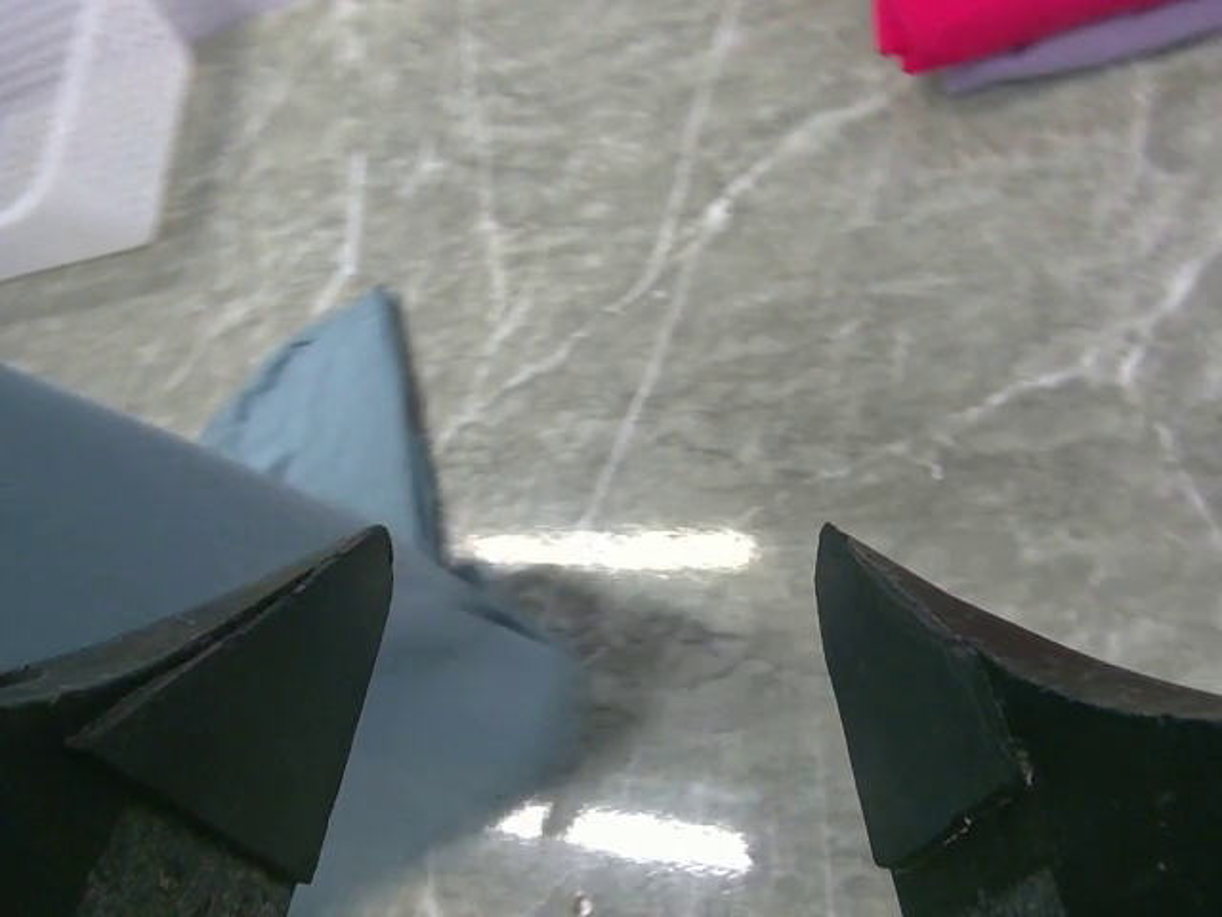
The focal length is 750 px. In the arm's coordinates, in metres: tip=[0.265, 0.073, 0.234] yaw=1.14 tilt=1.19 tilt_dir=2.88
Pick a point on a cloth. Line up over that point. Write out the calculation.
Cloth: at (1156, 29)
Spot straight below the gripper: (813, 620)
Gap right in the picture ≈ 0.175 m
Gap up in the picture ≈ 0.260 m
Picture right, in the arm's axes = (cos(yaw), sin(yaw)) = (cos(1.14), sin(1.14)) = (0.418, 0.909)
Picture up, in the arm's axes = (-sin(yaw), cos(yaw)) = (-0.909, 0.418)
Move = gap right · picture right + gap up · picture up = 0.175 · (0.418, 0.909) + 0.260 · (-0.909, 0.418) = (-0.163, 0.268) m
New position = tip + move = (0.265, 0.073) + (-0.163, 0.268) = (0.102, 0.341) m
Distance to move = √((-0.163)² + 0.268²) = 0.314 m
Already lined up (within 0.02 m)? 0.314 ≥ 0.02, so no
